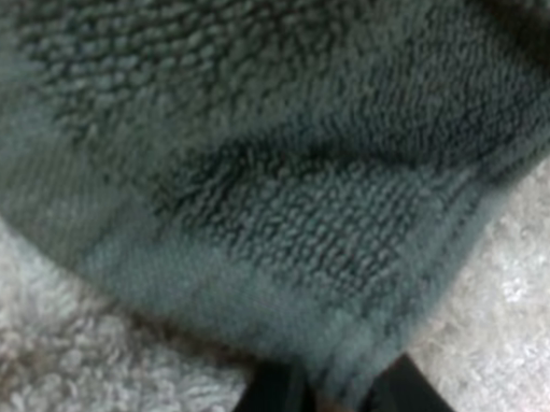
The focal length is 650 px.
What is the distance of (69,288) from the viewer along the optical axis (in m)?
0.09

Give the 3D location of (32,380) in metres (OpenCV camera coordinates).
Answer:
(-0.034, 0.025, 0.094)

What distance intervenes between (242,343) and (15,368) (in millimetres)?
32

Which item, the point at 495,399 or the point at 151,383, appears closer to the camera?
the point at 151,383

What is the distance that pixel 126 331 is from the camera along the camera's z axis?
0.09 metres

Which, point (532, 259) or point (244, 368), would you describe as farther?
point (532, 259)

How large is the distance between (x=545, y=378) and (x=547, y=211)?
4.1 centimetres

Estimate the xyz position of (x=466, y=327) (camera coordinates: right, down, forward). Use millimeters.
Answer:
(39, 25, 133)

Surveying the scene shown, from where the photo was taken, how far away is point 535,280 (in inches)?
5.58

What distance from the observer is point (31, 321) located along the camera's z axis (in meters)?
0.09

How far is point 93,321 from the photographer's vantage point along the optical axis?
9.0cm

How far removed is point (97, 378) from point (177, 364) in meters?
0.01

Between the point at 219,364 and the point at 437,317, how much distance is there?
0.154ft

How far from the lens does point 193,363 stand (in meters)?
0.10

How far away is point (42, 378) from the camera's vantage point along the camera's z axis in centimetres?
9.5

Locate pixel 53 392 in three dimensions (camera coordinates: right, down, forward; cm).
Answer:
(-3.2, 2.7, 9.6)

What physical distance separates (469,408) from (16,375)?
8.9cm

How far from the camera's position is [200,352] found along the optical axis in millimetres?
95

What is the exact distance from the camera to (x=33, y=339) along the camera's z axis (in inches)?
3.66
